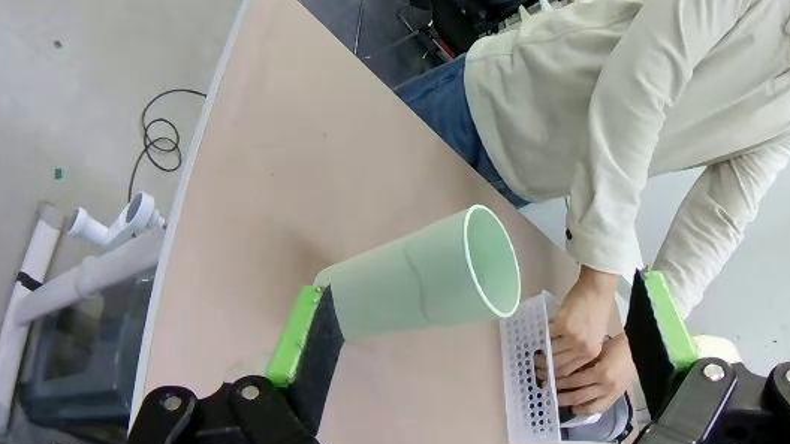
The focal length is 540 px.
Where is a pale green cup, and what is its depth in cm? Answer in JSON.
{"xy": [449, 274], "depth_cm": 37.3}
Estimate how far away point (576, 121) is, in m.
0.825
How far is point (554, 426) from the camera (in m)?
0.610
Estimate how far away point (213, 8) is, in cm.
166.5
